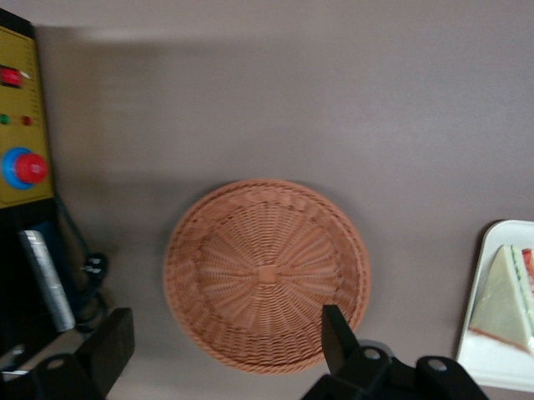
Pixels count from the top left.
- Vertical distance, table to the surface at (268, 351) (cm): 3.5
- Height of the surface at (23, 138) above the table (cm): 5.6
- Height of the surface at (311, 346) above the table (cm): 4.0
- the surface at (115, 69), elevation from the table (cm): 0.0
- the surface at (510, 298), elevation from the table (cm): 2.5
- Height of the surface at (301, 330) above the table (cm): 2.0
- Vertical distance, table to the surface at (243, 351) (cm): 4.2
